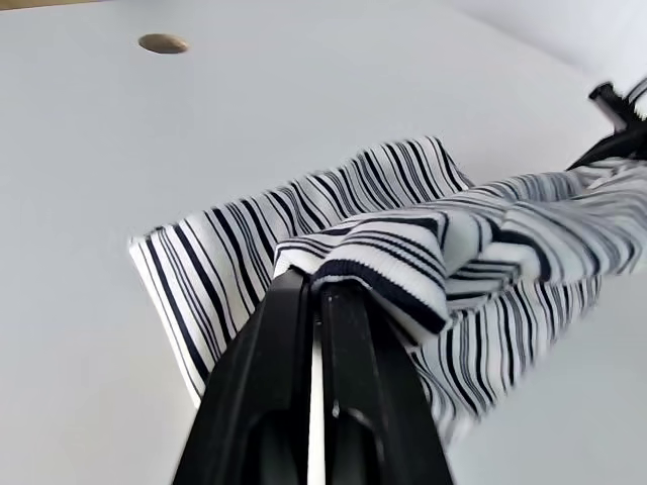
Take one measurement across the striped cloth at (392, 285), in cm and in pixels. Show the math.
True span ≈ 29.6 cm
Opposite edges: (132, 256), (589, 307)
Span in pixels = √((589 − 132)² + (307 − 256)²) = 460 px
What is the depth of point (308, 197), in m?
0.193
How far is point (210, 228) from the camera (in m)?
0.153
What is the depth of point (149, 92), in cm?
25.3
